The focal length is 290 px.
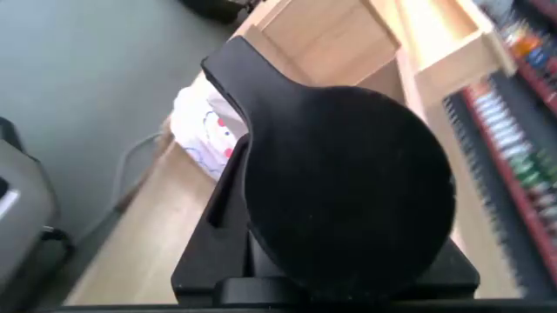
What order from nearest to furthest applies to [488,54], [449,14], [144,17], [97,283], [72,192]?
[97,283] → [488,54] → [449,14] → [72,192] → [144,17]

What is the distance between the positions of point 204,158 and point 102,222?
0.781 m

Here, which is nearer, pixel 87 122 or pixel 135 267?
pixel 135 267

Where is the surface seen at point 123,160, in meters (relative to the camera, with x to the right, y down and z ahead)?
(-0.607, 0.014, 1.113)

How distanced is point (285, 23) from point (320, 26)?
0.312 ft

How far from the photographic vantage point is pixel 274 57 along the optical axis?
2.663 feet

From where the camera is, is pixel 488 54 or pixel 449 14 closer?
pixel 488 54

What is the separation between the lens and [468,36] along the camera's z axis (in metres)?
0.639

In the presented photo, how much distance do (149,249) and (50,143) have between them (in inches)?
33.24

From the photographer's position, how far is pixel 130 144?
116.7 cm

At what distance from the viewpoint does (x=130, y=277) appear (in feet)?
1.061

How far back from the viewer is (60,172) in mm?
927

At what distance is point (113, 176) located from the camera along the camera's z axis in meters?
1.056

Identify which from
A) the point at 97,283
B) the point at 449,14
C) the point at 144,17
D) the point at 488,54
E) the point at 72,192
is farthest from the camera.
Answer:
the point at 144,17

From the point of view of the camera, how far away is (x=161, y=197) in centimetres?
39.2

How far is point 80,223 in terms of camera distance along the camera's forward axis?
0.914m

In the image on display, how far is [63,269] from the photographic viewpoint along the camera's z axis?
83.7 centimetres

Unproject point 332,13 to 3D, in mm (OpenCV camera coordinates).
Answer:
(138, -366, 723)

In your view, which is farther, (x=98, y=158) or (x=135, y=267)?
(x=98, y=158)

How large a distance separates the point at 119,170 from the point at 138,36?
0.738m

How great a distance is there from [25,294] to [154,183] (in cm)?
70.3

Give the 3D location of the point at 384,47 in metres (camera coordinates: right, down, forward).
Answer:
(0.281, -0.289, 0.748)

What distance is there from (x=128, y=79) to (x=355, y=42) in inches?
40.15
